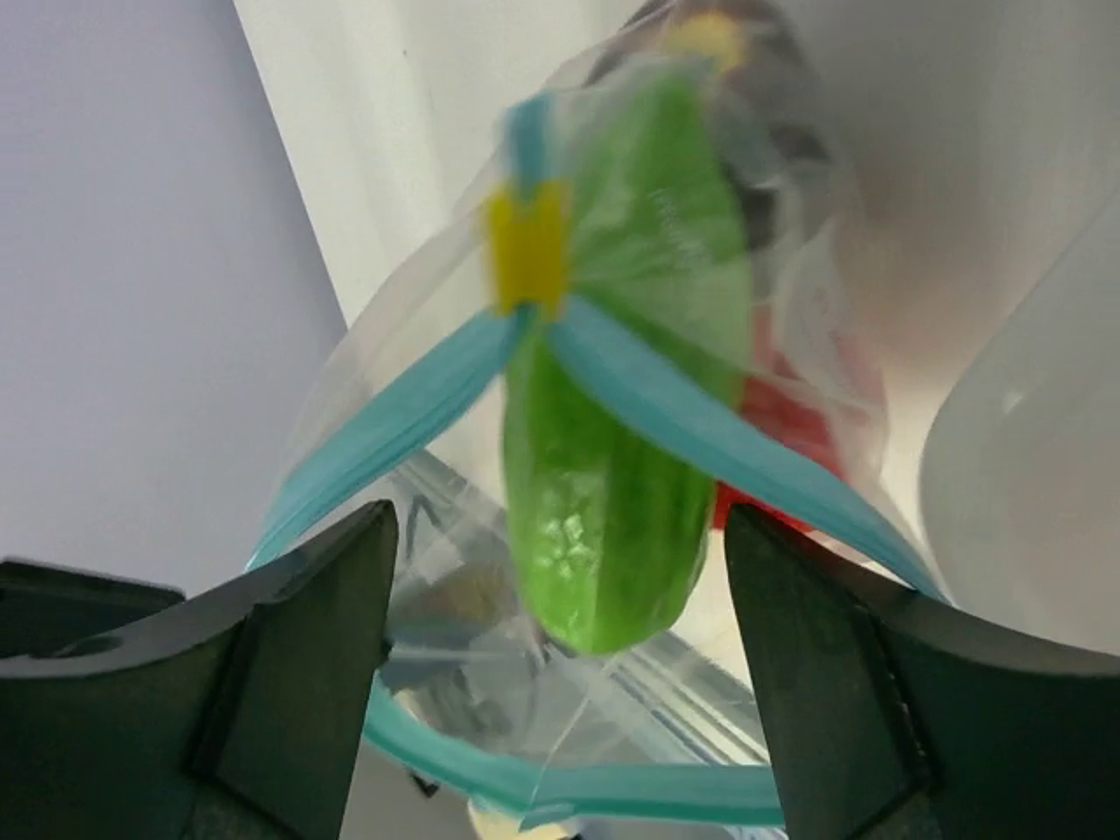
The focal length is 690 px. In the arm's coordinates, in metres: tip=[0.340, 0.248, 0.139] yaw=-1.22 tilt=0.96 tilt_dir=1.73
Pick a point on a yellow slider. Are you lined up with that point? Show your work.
Yellow slider: pixel (525, 245)
Going straight down, the gripper lands at: (558, 516)
Gap right in the image ≈ -0.014 m
Gap up in the image ≈ 0.056 m
Image right, in the arm's axes = (cos(yaw), sin(yaw)) = (cos(-1.22), sin(-1.22)) = (0.344, -0.939)
Image up, in the arm's axes = (-sin(yaw), cos(yaw)) = (0.939, 0.344)
Move = gap right × image right + gap up × image up = -0.014 × (0.344, -0.939) + 0.056 × (0.939, 0.344) = (0.048, 0.032) m
New position = tip + move = (0.340, 0.248) + (0.048, 0.032) = (0.388, 0.280) m
Distance to move = √(0.048² + 0.032²) = 0.058 m
Lined up (within 0.02 m)? 0.058 ≥ 0.02, so no
